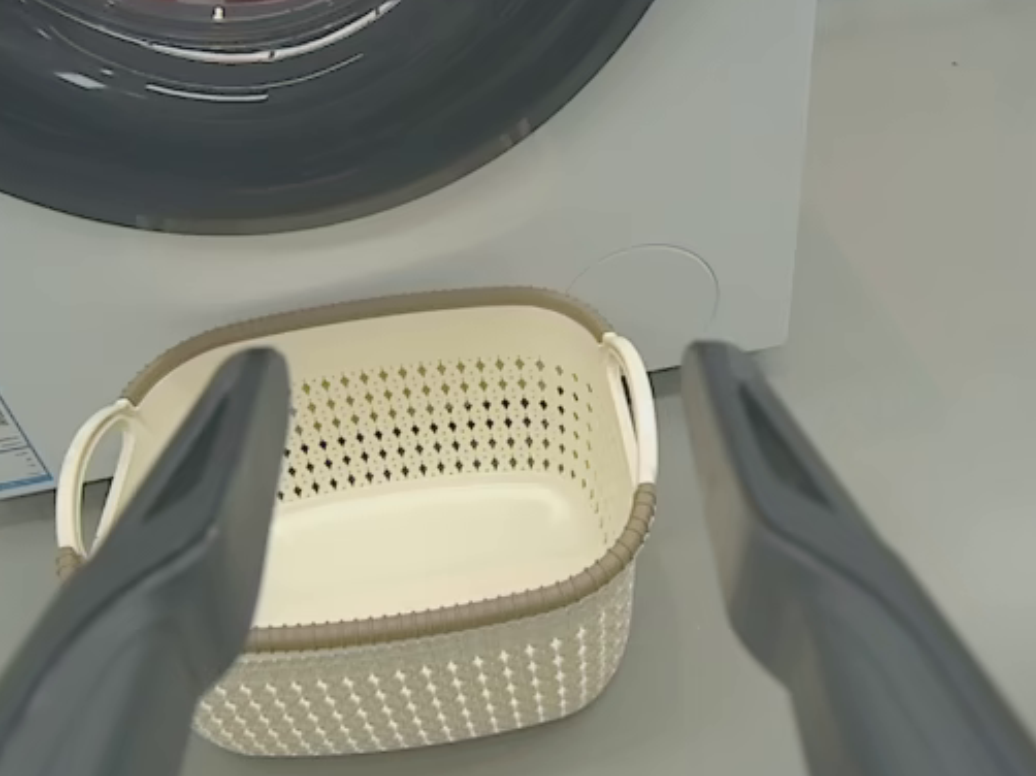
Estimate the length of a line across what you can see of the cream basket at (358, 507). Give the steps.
Real size ≈ 24.0 cm
Edge pixels: (339, 307), (383, 750)
Size in the image = √((383 − 339)² + (750 − 307)²) = 445 px
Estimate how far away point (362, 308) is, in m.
0.598
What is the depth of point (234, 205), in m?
0.510
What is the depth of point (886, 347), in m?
0.723
